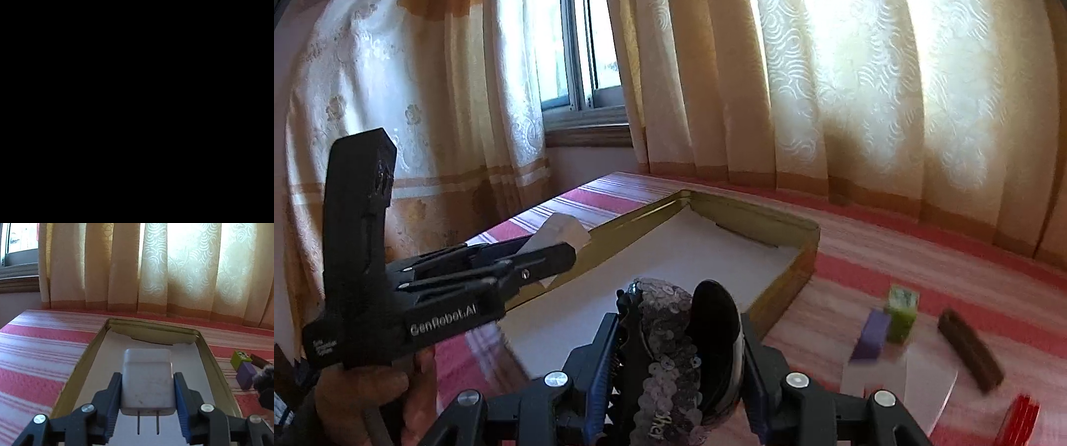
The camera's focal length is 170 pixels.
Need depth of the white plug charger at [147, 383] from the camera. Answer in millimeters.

That's 105 millimetres.

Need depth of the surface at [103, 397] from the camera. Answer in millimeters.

That's 89 millimetres.

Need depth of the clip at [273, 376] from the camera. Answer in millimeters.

That's 94 millimetres.

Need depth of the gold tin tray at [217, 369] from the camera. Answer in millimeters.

That's 223 millimetres.

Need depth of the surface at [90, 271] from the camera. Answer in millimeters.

That's 437 millimetres.

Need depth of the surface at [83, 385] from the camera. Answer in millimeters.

That's 221 millimetres.

